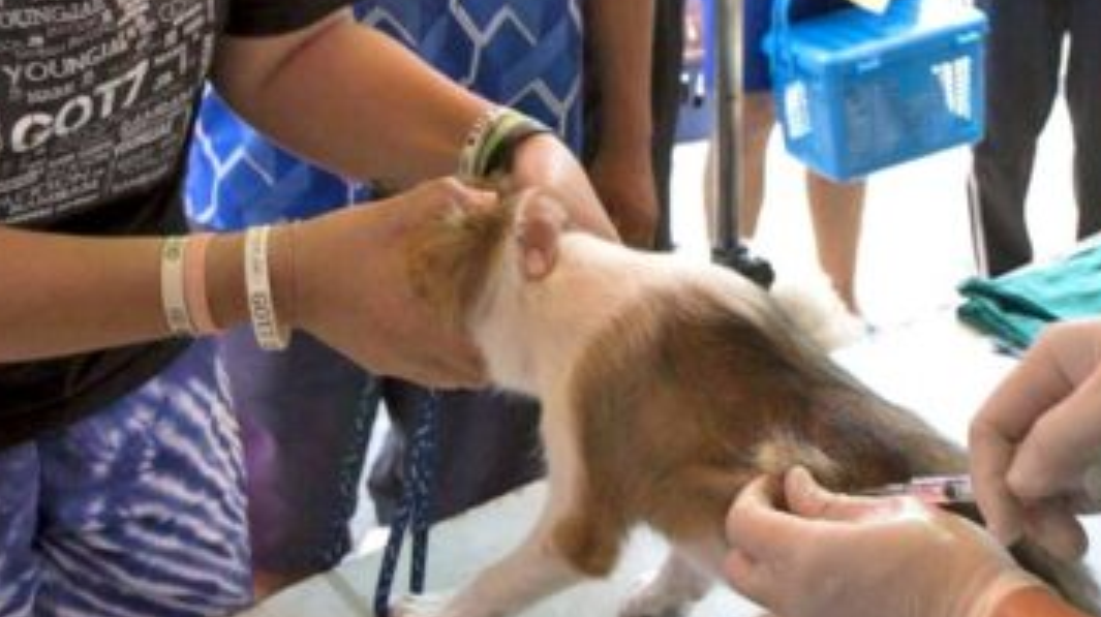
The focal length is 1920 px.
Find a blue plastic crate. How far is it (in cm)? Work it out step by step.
Location: (876, 79)
Edges: (773, 91), (981, 63)
Apparent span = sqrt((981 - 773)^2 + (91 - 63)^2) = 210 px
True span: about 30.2 cm
Depth = focal length * true span / apparent span = 1920 * 30.2 / 210 = 276.1 cm
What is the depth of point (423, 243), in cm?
138.9
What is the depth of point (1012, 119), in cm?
294.7
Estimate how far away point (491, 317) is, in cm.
146.1
